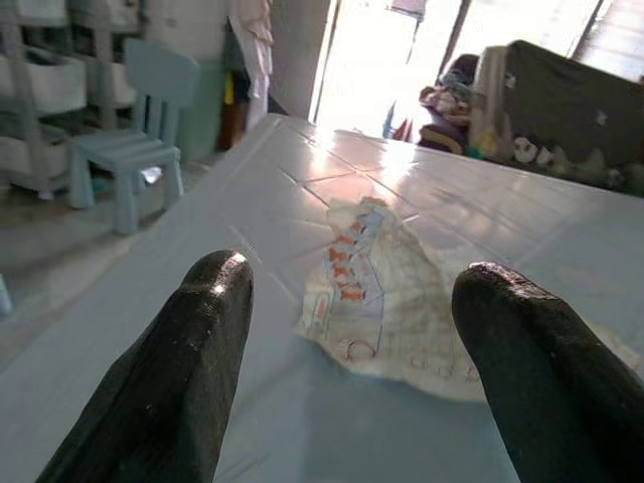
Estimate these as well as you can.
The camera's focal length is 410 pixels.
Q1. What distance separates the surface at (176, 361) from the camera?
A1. ~62 millimeters.

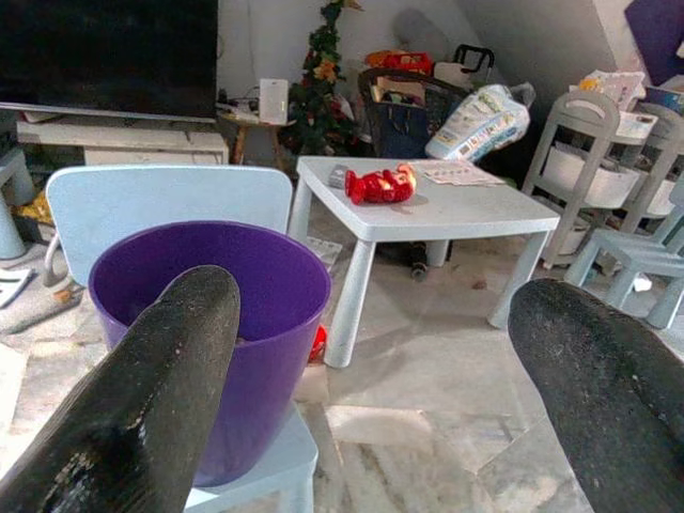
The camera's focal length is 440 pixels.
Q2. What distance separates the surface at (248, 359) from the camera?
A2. ~435 millimeters.

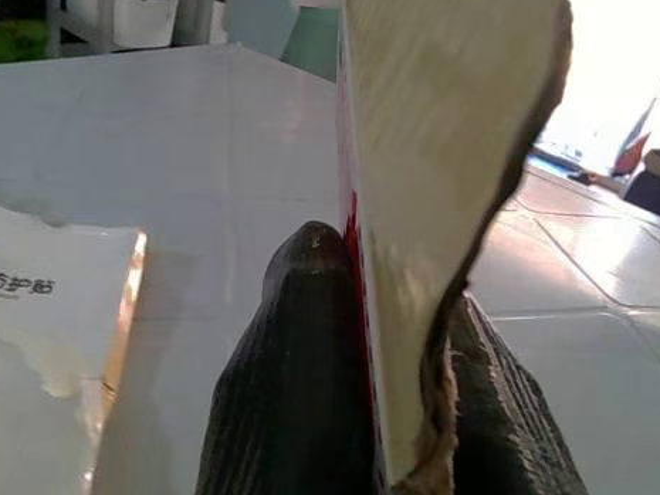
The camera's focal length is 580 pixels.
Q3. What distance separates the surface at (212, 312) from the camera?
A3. ~242 millimeters.

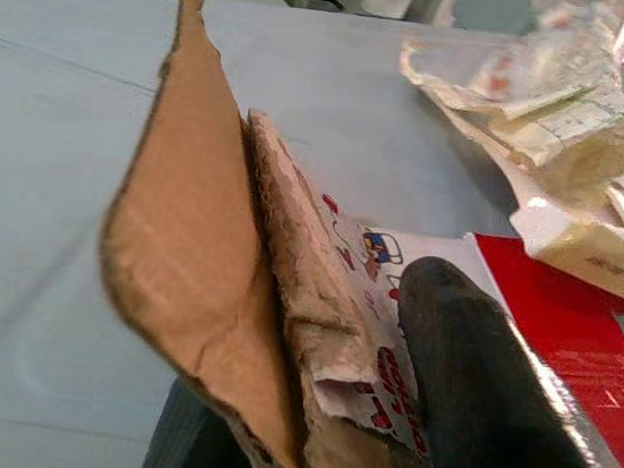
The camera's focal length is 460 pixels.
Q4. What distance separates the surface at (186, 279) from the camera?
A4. ~77 millimeters.

